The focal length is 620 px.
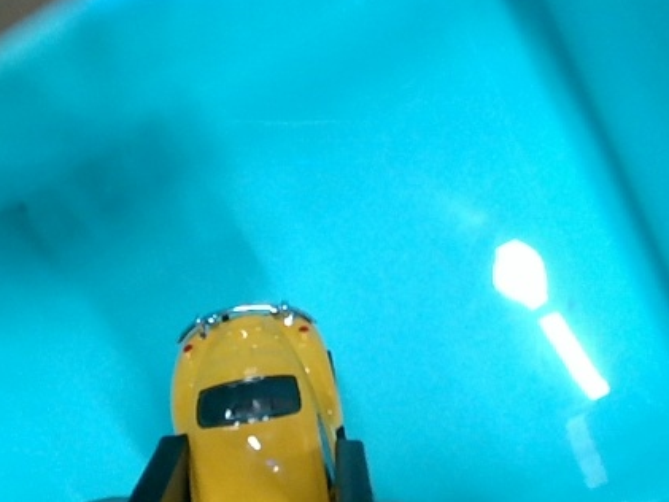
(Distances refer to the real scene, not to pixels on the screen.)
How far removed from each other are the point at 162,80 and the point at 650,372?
20.7 centimetres

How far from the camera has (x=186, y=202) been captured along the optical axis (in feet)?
0.71

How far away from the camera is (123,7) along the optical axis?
148 mm

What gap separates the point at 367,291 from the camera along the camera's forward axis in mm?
226

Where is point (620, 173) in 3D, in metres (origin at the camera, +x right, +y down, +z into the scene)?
(0.099, -0.027, 0.217)

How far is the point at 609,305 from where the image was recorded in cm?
23.1

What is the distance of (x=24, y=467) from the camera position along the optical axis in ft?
0.76

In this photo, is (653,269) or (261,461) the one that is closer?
(261,461)

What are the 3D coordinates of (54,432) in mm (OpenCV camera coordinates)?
(-107, 70, 229)

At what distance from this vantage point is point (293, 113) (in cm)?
21.4

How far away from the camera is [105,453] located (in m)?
0.23

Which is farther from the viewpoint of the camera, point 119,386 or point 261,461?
point 119,386

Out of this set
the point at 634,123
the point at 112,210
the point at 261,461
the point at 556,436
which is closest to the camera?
the point at 261,461

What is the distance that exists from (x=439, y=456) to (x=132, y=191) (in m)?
0.15

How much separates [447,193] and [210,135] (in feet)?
0.28

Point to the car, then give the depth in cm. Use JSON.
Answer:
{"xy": [256, 478], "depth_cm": 14.9}

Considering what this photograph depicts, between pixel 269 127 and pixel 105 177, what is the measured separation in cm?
6.1

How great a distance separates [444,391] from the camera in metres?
0.23

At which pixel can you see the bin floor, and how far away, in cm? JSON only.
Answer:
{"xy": [429, 186], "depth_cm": 22.1}
